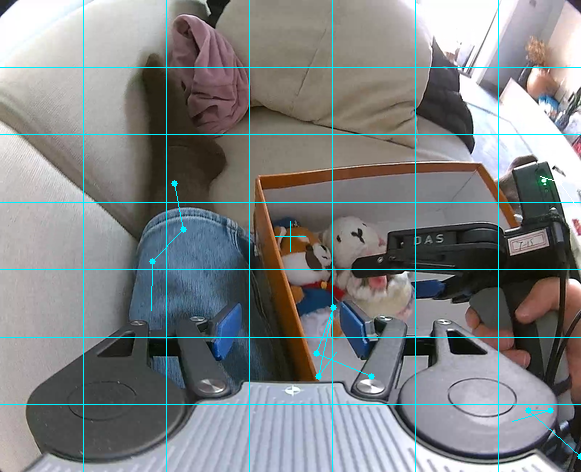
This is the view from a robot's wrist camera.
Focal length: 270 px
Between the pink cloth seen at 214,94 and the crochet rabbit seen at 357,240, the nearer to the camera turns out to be the crochet rabbit.
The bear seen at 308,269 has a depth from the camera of 24.9cm.
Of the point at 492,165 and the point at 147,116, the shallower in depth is the point at 147,116.
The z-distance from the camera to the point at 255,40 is 36.7cm.
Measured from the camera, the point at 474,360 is 6.2cm away.
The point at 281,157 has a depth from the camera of 39.6cm.
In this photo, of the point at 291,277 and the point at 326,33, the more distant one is the point at 326,33.
